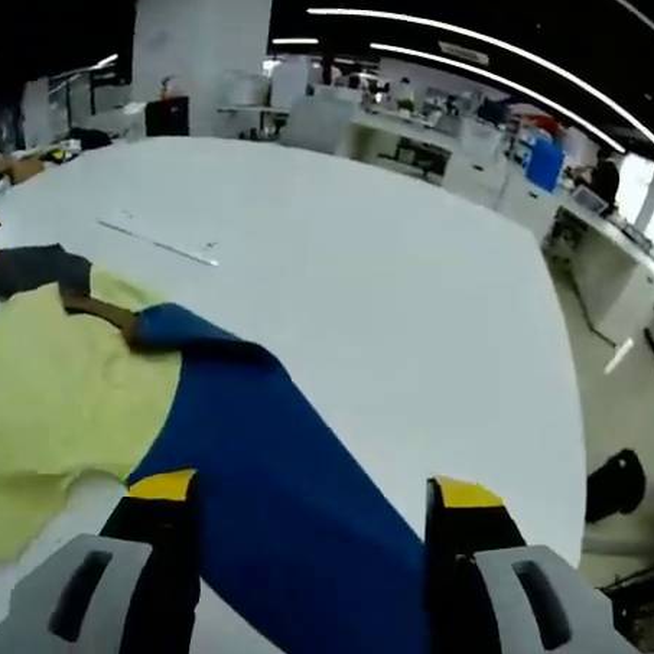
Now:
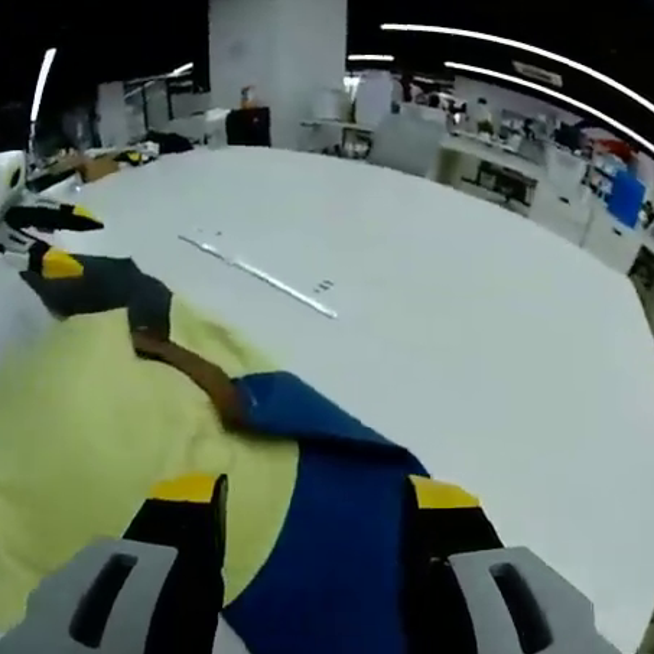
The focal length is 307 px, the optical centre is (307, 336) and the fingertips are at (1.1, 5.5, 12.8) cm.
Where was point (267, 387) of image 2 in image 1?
[157, 313]
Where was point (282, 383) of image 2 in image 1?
[167, 309]
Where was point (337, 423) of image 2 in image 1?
[208, 331]
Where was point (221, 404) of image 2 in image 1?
[127, 333]
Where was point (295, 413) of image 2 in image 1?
[177, 327]
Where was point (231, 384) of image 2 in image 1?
[134, 317]
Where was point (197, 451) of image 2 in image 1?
[111, 370]
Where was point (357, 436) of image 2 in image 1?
[219, 337]
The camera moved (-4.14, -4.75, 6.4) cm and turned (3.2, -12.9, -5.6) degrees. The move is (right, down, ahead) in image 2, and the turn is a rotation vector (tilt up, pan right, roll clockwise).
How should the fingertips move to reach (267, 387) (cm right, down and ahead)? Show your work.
In image 1: (157, 313)
Lens distortion: too large to triangulate
Depth ≈ 19.8 cm
Right of the camera = (x - centre x) * depth / focal length = (267 - 307) * 19.8 / 307 = -2.6 cm
Down from the camera = (y - centre y) * depth / focal length = (387 - 336) * 19.8 / 307 = 3.3 cm
From the fingertips = (right, down, depth) - fingertips = (-2.6, 3.3, 19.8) - (1.1, 5.5, 12.8) = (-3.7, -2.2, 7.0) cm
Between the fingers? no
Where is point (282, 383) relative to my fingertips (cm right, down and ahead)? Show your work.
In image 1: (167, 309)
Lens distortion: small
With the camera's turn undone = (167, 309) rotated by (-3.2, 12.9, 5.6) degrees = (246, 318)
Disparity in y = 318 - 383 = -65 px
Pixels from centre = 318 - 336 = -18 px
Depth = (focal length * move down - pixels from centre * move ahead) / disparity = (307 * (-4.75) - (-18) * 6.4) / (-65) = (-1458.25 - (-115.2)) / (-65) = -1343.05 / (-65) = 20.7 cm
Right of the camera = (x - centre x) * depth / focal length = (282 - 307) * 20.7 / 307 = -1.7 cm
Down from the camera = (y - centre y) * depth / focal length = (383 - 336) * 20.7 / 307 = 3.2 cm
From the fingertips = (right, down, depth) - fingertips = (-1.7, 3.2, 20.7) - (1.1, 5.5, 12.8) = (-2.8, -2.3, 7.9) cm
Between the fingers? no
